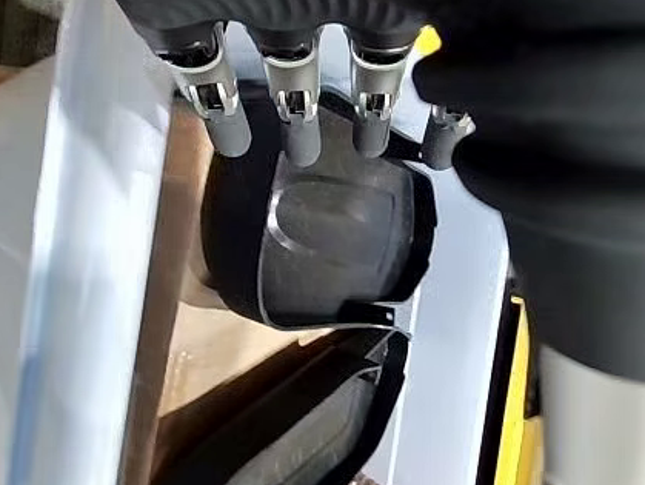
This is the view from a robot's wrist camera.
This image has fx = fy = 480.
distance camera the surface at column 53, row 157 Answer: about 12.5 cm
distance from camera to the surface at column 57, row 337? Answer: about 12.5 cm
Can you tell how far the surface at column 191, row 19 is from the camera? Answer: about 9.2 cm
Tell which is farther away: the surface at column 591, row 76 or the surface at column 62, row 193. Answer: the surface at column 62, row 193
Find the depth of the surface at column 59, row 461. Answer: about 12.7 cm
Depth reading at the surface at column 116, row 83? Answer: about 12.9 cm
